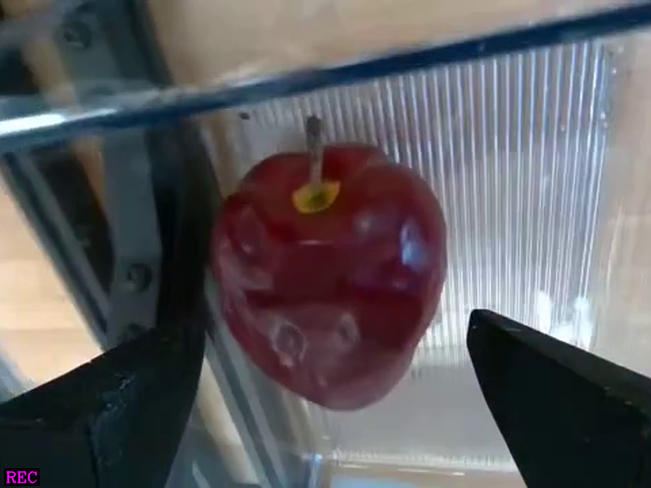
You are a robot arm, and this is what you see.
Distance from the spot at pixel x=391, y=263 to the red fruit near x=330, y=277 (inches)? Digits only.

0.6

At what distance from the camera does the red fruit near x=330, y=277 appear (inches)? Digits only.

4.5

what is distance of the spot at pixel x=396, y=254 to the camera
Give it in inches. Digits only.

4.5

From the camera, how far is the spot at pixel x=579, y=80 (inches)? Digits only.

5.3

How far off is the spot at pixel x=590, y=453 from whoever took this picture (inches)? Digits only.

2.8

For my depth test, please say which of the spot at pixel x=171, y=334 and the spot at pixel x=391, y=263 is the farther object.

spot at pixel x=391, y=263

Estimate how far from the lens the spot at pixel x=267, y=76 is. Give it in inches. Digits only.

5.8

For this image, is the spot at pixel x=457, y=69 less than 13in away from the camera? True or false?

True

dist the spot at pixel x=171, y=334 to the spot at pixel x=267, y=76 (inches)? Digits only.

3.8

